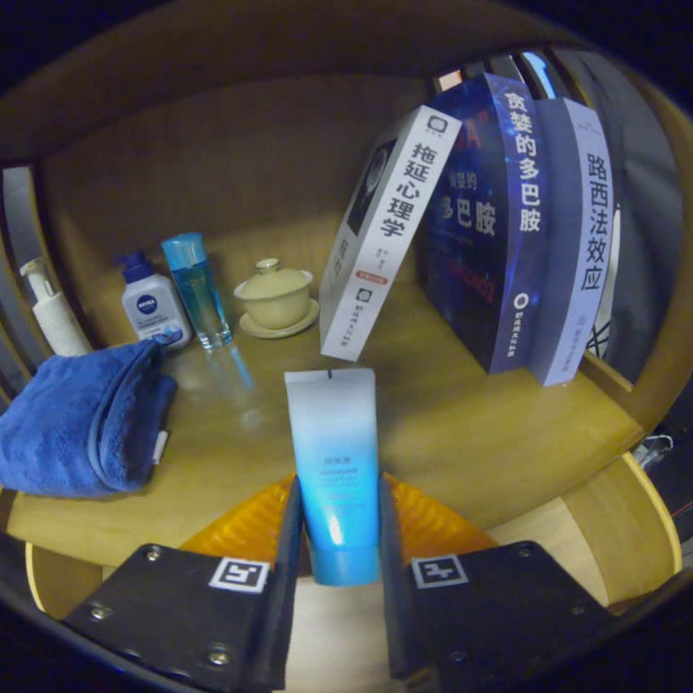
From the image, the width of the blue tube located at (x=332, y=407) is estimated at 1.3 in.
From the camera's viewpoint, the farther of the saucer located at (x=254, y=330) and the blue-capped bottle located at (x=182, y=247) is the saucer.
